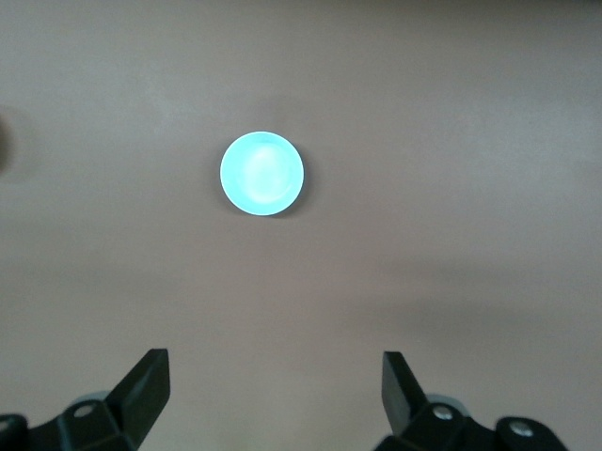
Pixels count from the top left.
### How far in front of the end effector tip, along its axis, is the blue bowl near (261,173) (cm)?
roughly 41.1 cm

### quick check: the blue bowl left or right of the tool tip
left

### Looking at this wrist-camera photo, should the end effector go up or down to be pointed right at the blue bowl?
up

